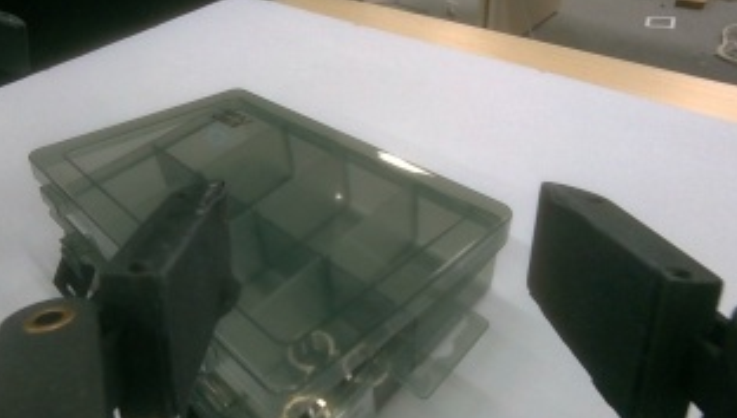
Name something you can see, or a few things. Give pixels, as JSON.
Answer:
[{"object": "box", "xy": [287, 227]}]

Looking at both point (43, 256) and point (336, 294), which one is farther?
point (43, 256)

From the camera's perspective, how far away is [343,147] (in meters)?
0.28

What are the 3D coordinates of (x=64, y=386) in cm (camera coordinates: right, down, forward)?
(-3.2, 1.9, 5.3)

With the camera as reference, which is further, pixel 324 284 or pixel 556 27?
pixel 556 27

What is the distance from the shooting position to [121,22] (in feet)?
2.78

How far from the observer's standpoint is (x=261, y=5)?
57.0cm

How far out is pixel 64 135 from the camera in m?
0.39

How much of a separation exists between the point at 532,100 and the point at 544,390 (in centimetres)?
23.4

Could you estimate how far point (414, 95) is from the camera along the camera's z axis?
0.40 meters

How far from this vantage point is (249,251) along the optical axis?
0.824 ft

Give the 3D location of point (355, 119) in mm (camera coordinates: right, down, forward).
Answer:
(-10, -67, 378)

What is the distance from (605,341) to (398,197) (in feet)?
0.55

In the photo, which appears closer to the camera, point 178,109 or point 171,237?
point 171,237

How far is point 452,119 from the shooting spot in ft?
1.21

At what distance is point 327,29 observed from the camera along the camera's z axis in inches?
20.02

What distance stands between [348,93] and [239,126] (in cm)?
11.2

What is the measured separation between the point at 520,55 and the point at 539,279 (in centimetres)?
43.0
